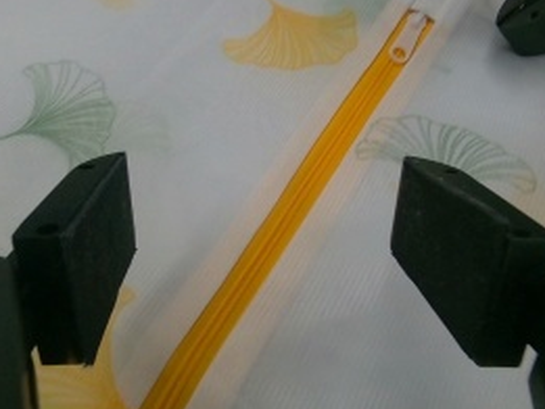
(1) Give me the range from the camera to point (389, 122). Measure in cm. Digits only.
Solution: 16.4
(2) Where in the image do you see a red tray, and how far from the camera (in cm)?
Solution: red tray not found
(3) Which one's further back, point (59, 395) or point (32, 86)?
Solution: point (32, 86)
(4) Quick one: depth of the orange zipper at (282, 230)? Measure in cm. Digits only.
Solution: 14.2
